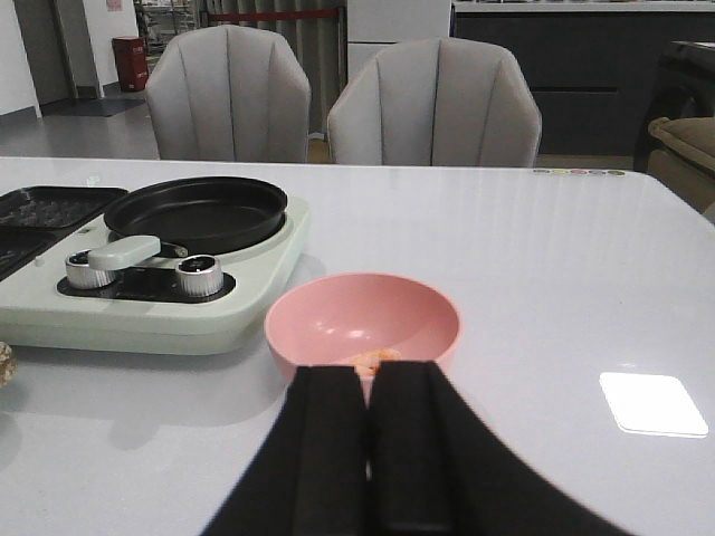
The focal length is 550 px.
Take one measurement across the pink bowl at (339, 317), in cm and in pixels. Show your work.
Actual span ≈ 13.1 cm
Edges: (265, 329), (458, 318)
Span in pixels = √((458 - 265)² + (329 - 318)²) = 193 px
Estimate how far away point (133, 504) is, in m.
0.310
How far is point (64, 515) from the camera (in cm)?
30.3
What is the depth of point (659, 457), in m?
0.335
